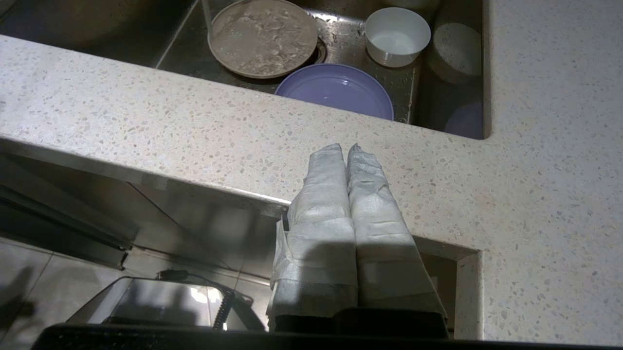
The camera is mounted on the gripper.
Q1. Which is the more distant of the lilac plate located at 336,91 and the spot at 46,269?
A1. The spot at 46,269.

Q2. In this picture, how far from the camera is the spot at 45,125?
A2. 25.6 cm.

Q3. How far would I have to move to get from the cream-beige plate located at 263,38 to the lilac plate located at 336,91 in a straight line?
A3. 17.8 cm.

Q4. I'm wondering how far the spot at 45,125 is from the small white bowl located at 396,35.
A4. 56.1 cm.

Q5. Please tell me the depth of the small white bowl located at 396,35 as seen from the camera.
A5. 59.9 cm.

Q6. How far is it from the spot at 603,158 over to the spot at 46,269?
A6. 137.8 cm.

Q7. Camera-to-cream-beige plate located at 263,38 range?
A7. 58.9 cm.

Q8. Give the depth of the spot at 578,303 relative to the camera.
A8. 21.5 cm.

